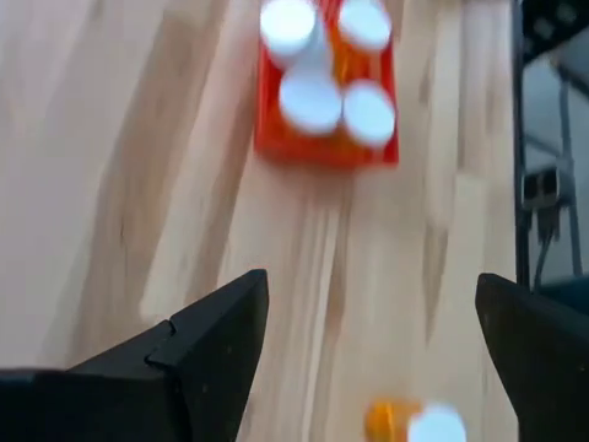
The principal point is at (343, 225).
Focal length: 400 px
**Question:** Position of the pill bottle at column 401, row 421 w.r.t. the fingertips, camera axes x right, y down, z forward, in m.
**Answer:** 0.032, 0.120, 0.170

